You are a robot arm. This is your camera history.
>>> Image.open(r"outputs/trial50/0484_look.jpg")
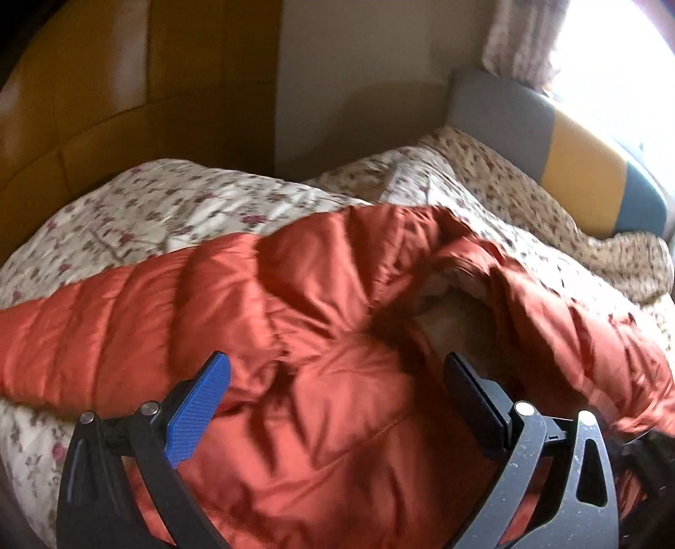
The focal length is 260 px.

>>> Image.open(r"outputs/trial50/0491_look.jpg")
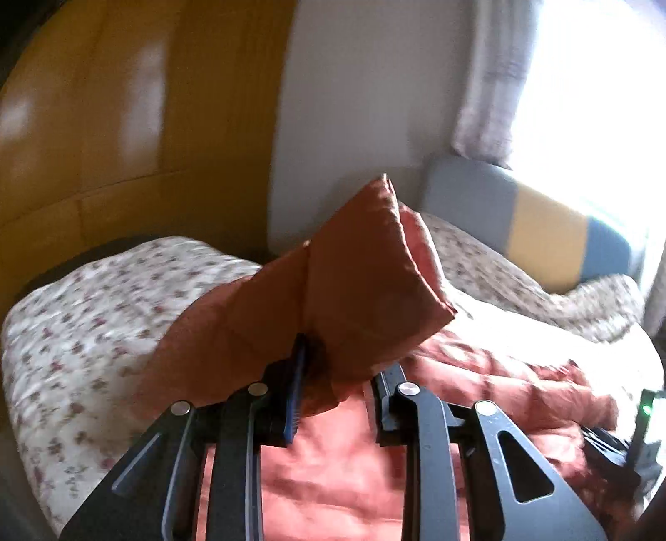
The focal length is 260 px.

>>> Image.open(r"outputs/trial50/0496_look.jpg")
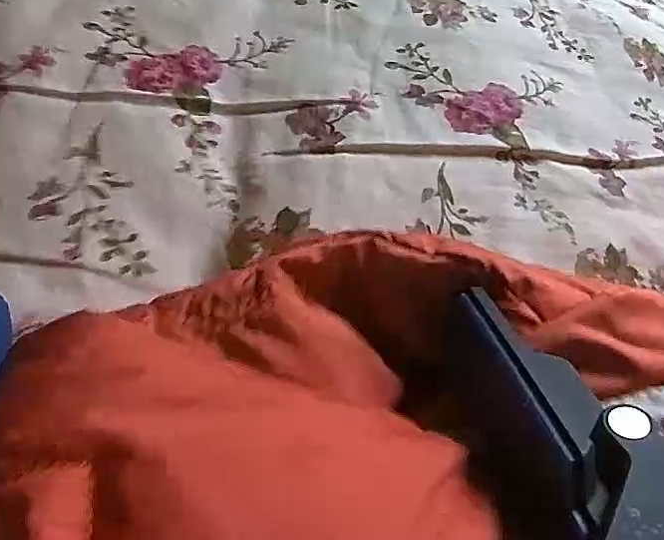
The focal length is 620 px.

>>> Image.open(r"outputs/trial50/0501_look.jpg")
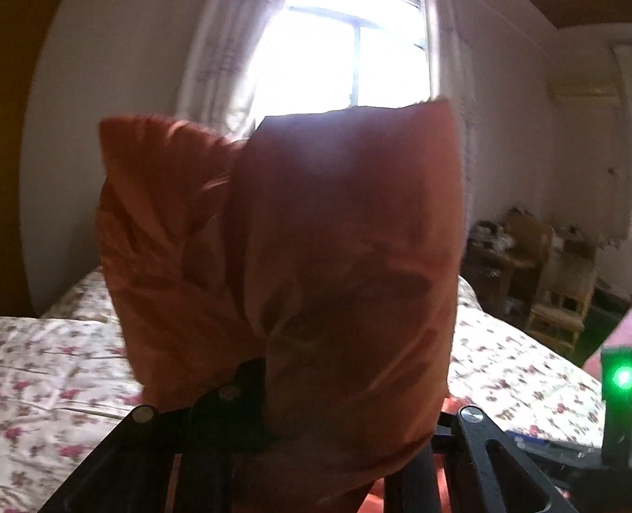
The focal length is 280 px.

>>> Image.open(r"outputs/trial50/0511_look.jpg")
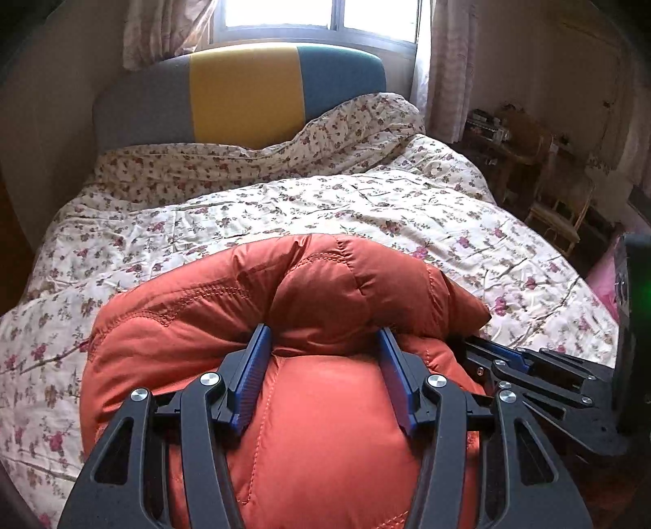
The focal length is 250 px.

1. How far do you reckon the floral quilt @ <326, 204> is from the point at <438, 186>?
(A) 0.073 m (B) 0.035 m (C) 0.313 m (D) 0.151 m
(C) 0.313 m
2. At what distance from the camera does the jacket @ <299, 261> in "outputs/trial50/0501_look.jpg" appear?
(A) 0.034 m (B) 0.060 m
(B) 0.060 m
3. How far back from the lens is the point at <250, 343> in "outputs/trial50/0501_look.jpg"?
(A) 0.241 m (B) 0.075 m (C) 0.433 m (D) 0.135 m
(B) 0.075 m
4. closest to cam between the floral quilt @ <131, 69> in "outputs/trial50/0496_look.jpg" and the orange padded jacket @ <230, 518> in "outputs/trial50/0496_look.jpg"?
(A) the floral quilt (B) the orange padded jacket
(B) the orange padded jacket
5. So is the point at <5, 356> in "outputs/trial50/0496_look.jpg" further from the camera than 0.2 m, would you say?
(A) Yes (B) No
(B) No
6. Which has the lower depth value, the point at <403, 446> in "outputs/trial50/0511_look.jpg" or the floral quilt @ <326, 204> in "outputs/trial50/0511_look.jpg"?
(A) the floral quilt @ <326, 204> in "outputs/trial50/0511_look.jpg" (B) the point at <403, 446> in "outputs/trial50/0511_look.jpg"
(B) the point at <403, 446> in "outputs/trial50/0511_look.jpg"
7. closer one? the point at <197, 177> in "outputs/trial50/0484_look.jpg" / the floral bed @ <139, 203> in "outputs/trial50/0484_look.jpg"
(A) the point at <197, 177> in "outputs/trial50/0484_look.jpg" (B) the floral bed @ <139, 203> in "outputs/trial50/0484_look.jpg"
(B) the floral bed @ <139, 203> in "outputs/trial50/0484_look.jpg"
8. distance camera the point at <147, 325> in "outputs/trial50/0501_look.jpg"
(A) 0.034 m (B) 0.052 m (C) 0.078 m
(C) 0.078 m
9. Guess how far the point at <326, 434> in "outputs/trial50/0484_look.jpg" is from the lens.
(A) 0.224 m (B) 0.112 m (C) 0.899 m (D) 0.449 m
(B) 0.112 m
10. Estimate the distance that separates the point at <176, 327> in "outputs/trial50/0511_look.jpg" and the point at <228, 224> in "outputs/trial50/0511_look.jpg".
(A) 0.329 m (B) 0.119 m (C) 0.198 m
(A) 0.329 m
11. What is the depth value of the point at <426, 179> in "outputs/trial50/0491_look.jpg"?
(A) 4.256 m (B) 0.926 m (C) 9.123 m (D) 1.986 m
(B) 0.926 m
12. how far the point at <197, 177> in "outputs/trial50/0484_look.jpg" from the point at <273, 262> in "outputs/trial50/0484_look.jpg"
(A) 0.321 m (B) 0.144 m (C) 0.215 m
(A) 0.321 m
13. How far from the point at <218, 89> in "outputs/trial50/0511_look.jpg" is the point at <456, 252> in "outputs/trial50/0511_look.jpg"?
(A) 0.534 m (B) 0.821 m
(B) 0.821 m
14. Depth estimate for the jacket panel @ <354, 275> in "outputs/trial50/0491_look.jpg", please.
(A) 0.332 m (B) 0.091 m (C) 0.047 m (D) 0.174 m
(B) 0.091 m
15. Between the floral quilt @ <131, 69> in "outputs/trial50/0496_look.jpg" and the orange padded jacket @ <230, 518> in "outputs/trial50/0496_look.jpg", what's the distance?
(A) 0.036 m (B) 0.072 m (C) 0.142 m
(C) 0.142 m
